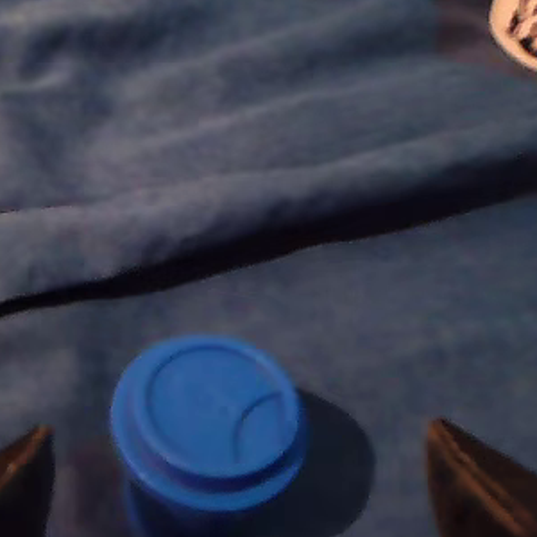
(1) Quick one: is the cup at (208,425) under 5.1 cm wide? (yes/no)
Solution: yes
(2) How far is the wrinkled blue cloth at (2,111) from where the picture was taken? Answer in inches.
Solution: 9.3 in
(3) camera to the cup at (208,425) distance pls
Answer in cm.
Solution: 14.2 cm
